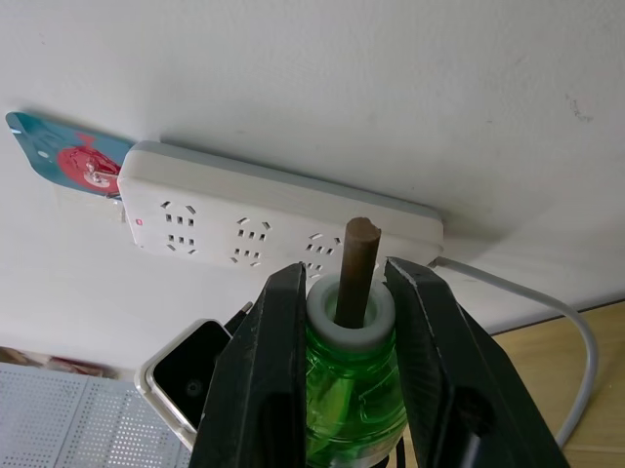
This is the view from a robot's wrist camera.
### Estimate the camera's range to the brown wick at (358, 255). I need it in cm. Reply in plain English.
Seen from the camera, the brown wick at (358, 255) lies at a depth of 7.7 centimetres.

### what depth is the surface at (440, 304) at
I need it in cm. Reply in plain English.
From where the picture was taken, the surface at (440, 304) is about 7.5 centimetres away.

### From where this photo was taken, how far away is the surface at (189, 166) in cm? Reply in plain English.
The camera sees the surface at (189, 166) at a depth of 20.6 centimetres.

### So how far away from us is the surface at (540, 139) in this picture in cm? Reply in plain English.
The camera is separated from the surface at (540, 139) by 17.7 centimetres.

### how far away is the brown wick at (358, 255) from the surface at (432, 145)
I need it in cm. Reply in plain English.
Straight-line distance, the surface at (432, 145) to the brown wick at (358, 255): 13.5 centimetres.

### Compute the depth of the surface at (432, 145) in camera coordinates. I need it in cm. Reply in plain English.
The surface at (432, 145) lies at roughly 19.2 centimetres from the camera.

### Tell me the distance from the camera to the surface at (561, 270). I need it in cm. Reply in plain English.
The distance between the lens and the surface at (561, 270) is 27.8 centimetres.

